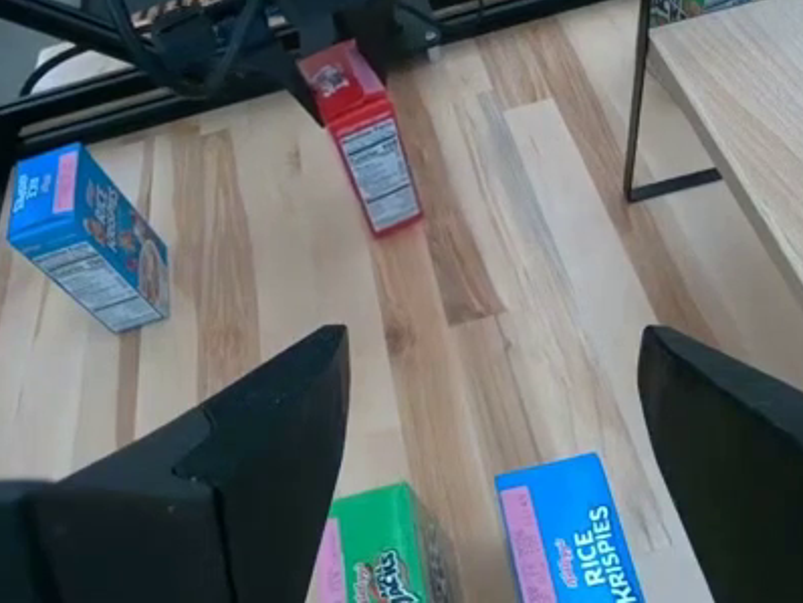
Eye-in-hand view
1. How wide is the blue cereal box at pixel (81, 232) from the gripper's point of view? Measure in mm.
75 millimetres
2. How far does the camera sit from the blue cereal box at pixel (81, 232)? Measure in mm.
398 millimetres
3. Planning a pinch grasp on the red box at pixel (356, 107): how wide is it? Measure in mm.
41 millimetres
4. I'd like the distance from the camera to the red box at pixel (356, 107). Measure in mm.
406 millimetres
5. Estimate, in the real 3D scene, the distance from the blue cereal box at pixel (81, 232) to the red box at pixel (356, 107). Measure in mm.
185 millimetres
